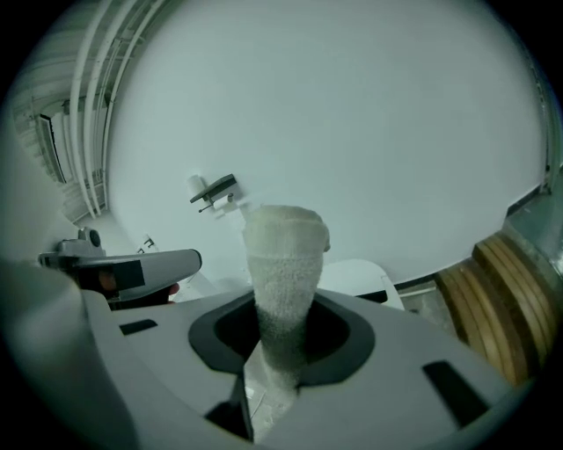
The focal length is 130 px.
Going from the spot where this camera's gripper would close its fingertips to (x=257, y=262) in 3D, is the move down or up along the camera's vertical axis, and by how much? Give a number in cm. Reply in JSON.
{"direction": "up", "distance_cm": 3.1}

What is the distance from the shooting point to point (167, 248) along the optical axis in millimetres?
1266

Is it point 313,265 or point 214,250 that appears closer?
point 313,265

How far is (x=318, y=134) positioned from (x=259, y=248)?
0.52m

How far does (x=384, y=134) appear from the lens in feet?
1.17

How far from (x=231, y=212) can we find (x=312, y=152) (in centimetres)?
47.2

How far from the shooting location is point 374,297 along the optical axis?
364mm

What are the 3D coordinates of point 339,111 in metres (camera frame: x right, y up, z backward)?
(0.200, 0.399, -0.366)

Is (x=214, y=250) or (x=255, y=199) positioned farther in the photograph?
(x=214, y=250)

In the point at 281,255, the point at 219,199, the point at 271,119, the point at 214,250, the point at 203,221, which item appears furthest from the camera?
the point at 214,250

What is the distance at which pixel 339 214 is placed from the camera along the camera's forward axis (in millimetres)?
562

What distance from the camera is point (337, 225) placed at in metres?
0.59

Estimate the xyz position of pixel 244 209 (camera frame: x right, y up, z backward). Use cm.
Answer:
(-20.0, 7.5, -68.9)

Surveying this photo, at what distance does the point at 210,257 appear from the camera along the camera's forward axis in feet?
3.34

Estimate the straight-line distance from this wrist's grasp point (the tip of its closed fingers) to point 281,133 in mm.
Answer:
538

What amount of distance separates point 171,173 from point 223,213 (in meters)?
0.47

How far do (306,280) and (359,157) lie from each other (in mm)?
530

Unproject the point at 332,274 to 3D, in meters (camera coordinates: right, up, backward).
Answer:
(0.213, -0.219, -0.531)

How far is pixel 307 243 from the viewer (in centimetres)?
7.3

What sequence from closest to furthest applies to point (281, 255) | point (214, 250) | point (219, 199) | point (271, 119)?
point (281, 255) → point (271, 119) → point (219, 199) → point (214, 250)

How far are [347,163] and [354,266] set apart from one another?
41.9 centimetres

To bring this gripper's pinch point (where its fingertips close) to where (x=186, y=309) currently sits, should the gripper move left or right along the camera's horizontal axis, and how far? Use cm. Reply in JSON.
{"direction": "left", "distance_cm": 4.3}

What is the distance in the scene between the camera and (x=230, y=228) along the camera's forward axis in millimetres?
788

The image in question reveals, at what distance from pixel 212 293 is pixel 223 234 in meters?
0.45

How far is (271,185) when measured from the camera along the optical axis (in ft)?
1.91

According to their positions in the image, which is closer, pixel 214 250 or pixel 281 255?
pixel 281 255

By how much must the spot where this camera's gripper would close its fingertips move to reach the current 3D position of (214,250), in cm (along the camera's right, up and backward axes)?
(-52.1, -15.1, -84.6)
